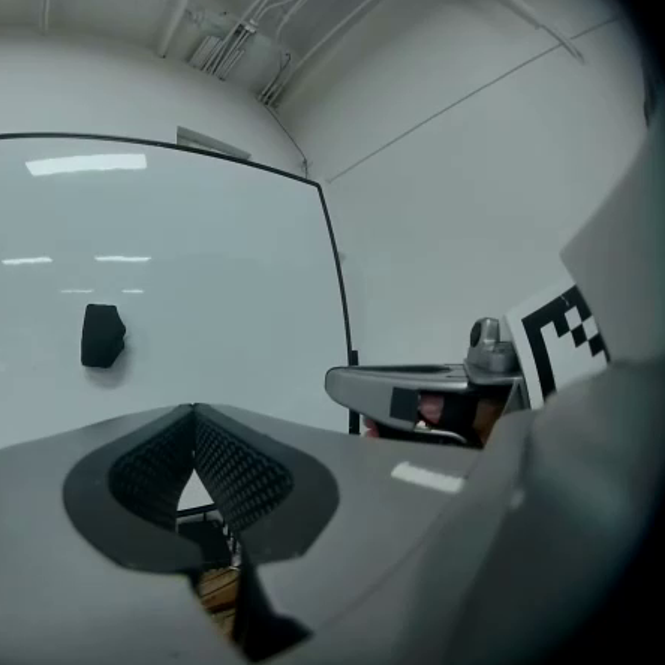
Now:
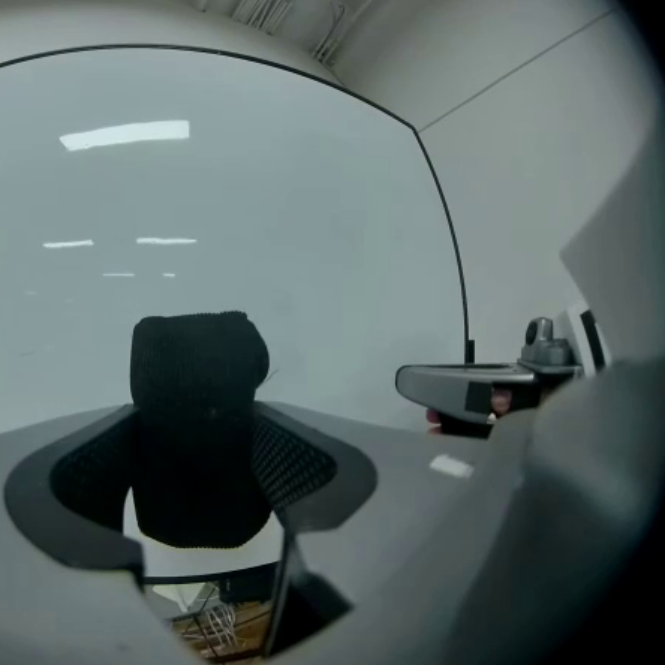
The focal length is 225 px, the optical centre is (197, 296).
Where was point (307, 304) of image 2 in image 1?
[204, 334]
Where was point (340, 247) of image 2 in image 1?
[229, 297]
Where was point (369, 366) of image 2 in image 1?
[249, 370]
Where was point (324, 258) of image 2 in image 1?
[216, 304]
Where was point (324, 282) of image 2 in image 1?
[215, 319]
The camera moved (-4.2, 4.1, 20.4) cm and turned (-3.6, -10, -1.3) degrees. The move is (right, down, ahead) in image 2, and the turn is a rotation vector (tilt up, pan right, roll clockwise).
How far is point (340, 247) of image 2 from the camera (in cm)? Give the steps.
In image 1: (229, 297)
Lens distortion: too large to triangulate
Depth ≈ 28.4 cm
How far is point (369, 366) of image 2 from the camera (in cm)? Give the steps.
In image 1: (249, 370)
Lens distortion: too large to triangulate
Depth ≈ 26.5 cm
